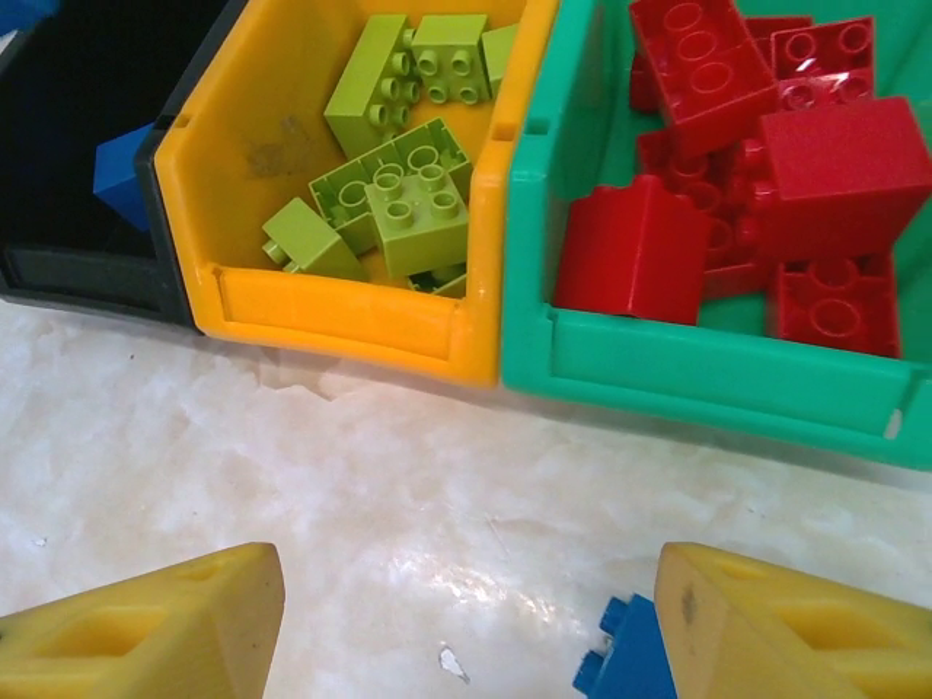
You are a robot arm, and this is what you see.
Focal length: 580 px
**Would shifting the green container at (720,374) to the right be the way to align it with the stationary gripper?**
No

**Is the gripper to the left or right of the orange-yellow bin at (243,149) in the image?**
Right

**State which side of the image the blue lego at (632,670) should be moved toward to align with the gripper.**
Left

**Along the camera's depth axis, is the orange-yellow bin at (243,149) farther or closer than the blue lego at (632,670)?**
Farther

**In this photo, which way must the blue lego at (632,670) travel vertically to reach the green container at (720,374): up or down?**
Up

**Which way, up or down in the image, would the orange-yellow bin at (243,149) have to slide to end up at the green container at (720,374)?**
Down

